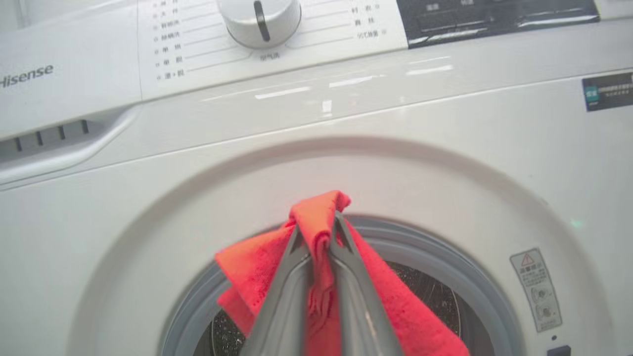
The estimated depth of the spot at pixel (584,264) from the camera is sixteen centimetres.
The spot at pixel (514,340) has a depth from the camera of eighteen centimetres.
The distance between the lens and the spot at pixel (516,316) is eighteen centimetres.
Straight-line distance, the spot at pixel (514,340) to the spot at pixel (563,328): four centimetres.
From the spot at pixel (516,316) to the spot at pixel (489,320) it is two centimetres.
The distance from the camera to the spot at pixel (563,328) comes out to seventeen centimetres.
